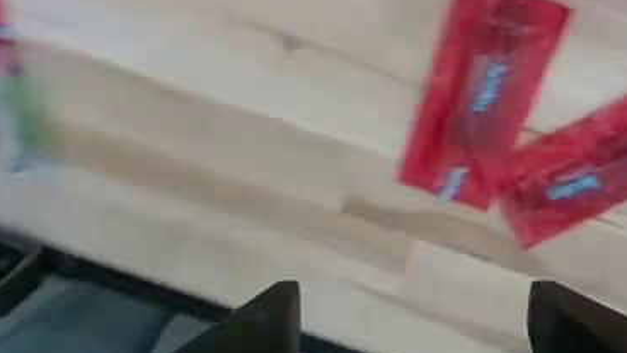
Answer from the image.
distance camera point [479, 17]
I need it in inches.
Point [479, 17] sits about 10.6 inches away.
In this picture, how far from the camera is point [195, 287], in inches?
15.6 inches from the camera.
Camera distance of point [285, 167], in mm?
Point [285, 167] sits about 335 millimeters away.
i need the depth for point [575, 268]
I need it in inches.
I'd say 12.3 inches.
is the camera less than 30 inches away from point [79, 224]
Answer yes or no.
yes
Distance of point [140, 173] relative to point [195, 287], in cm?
Straight line: 9.0 centimeters.
